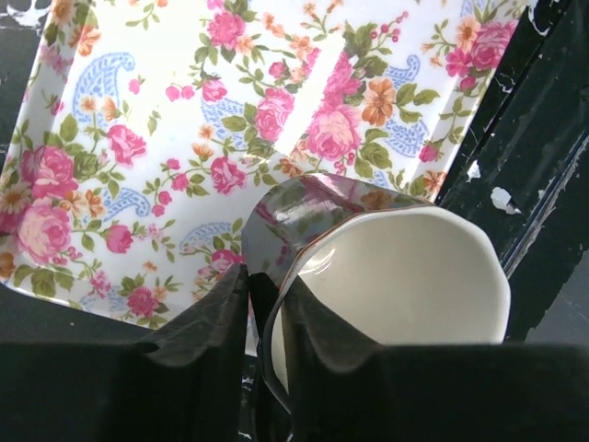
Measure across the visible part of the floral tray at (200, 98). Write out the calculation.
Physical span ≈ 22.8 cm
Edge pixels: (5, 164), (449, 164)
Apparent span = 449 − 5 = 444 px
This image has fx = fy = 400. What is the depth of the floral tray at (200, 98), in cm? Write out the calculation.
Distance from the camera = focal length × physical span ÷ apparent span = 400 × 22.8 ÷ 444 = 20.5 cm
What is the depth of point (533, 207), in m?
0.266
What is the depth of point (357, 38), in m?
0.211
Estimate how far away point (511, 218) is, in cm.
26.5
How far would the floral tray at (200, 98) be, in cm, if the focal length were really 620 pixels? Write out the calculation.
Distance from the camera = focal length × physical span ÷ apparent span = 620 × 22.8 ÷ 444 = 31.8 cm
